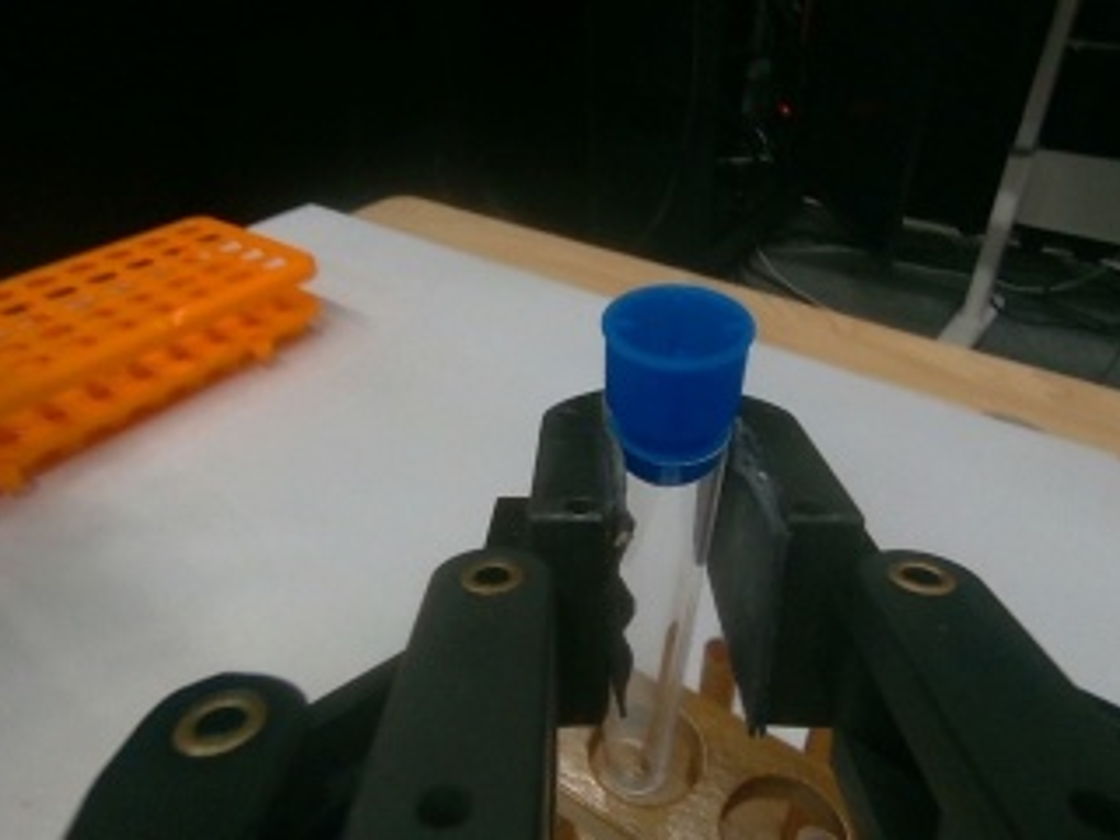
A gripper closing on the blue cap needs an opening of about 1.2 centimeters.
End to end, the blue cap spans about 1.9 centimeters.
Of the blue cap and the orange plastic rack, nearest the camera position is the blue cap.
